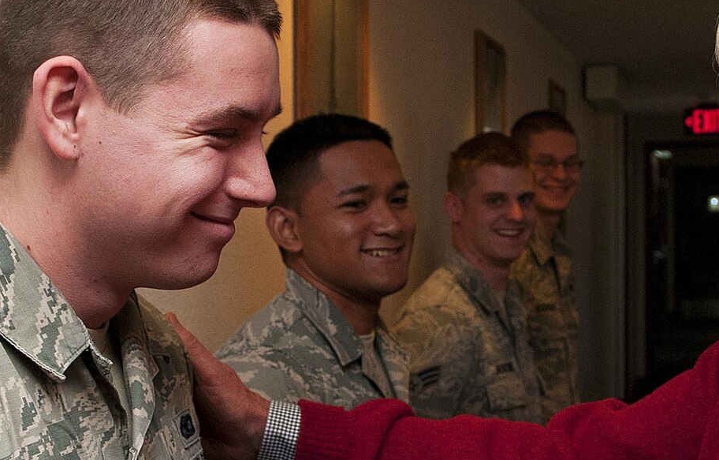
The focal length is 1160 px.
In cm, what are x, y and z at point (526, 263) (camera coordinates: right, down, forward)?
(83, 16, 572)

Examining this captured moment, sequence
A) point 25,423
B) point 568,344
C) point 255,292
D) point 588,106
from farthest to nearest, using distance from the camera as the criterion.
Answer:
point 588,106, point 568,344, point 255,292, point 25,423

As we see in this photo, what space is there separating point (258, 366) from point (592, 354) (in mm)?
8281

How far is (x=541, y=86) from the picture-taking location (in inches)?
311

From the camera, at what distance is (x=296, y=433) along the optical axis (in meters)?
1.94

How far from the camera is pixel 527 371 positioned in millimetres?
4648

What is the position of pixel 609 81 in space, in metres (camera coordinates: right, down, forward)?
(2.07, -1.22, 9.63)

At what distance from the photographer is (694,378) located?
6.04ft

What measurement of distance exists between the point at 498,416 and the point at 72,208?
2.91 metres

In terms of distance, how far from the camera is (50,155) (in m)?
1.44

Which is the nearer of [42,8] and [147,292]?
[42,8]

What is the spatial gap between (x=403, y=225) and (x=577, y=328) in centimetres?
325

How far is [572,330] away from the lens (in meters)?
5.98

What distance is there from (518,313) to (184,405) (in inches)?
125

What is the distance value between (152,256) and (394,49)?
126 inches

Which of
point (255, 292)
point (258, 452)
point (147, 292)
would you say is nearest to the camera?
point (258, 452)

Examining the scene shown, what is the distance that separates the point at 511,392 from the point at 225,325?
52.9 inches

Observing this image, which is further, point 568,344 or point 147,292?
point 568,344

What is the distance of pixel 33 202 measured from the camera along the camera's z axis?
57.3 inches

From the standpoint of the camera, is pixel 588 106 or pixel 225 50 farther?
pixel 588 106

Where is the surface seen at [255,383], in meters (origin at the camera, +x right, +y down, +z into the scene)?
(-0.22, 0.33, 2.54)

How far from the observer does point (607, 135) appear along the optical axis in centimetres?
1138

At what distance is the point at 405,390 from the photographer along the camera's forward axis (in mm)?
3041
